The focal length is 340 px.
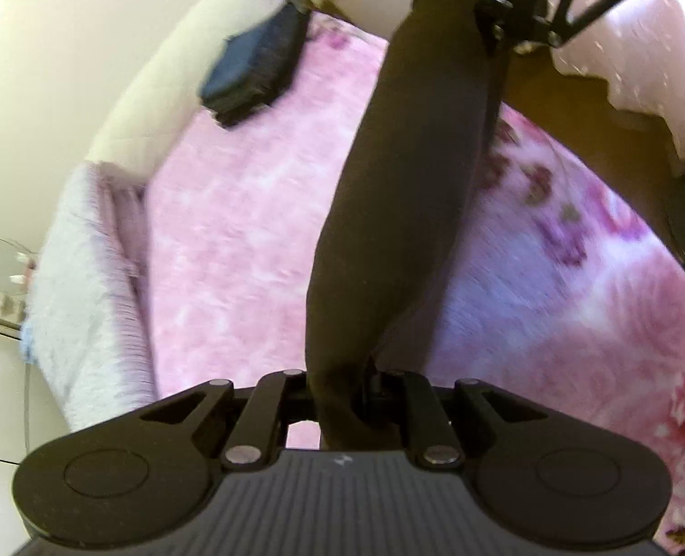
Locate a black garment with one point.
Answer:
[407, 191]

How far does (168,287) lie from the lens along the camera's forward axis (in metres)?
0.68

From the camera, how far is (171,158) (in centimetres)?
92.9

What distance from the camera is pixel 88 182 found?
0.74 m

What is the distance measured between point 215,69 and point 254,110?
193 millimetres

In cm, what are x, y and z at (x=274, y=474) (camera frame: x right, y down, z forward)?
(-1.4, 3.9, 5.7)

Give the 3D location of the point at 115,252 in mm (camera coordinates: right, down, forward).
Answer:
(-543, -64, 671)

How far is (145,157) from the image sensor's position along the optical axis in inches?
35.52

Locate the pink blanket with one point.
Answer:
[240, 242]

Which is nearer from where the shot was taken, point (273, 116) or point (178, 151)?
point (273, 116)

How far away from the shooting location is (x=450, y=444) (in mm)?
65

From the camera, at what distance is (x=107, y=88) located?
0.82 meters

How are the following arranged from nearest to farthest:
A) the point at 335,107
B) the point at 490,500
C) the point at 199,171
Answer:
the point at 490,500
the point at 335,107
the point at 199,171

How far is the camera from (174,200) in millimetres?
793

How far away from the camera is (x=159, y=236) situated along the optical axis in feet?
2.58

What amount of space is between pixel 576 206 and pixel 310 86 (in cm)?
50.5

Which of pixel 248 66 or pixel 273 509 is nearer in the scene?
pixel 273 509

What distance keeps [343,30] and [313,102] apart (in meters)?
0.21

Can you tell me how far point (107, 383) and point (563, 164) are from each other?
82.3 cm
